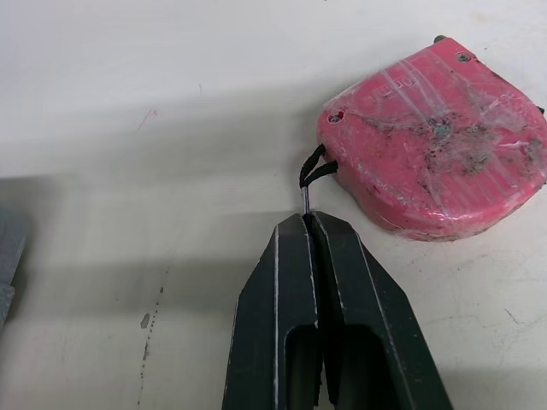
Q1. Which is further into the scene, the pink tape measure at column 435, row 146 or point column 210, row 102?
a. the pink tape measure at column 435, row 146
b. point column 210, row 102
A1. b

Q2. Calculate the distance from the pink tape measure at column 435, row 146 to point column 184, row 379.
a. 0.055 metres
b. 0.154 metres
c. 0.092 metres
A2. c

Q3. Find the distance between point column 184, row 379 and the camera.
a. 0.021 metres
b. 0.043 metres
c. 0.091 metres
A3. c

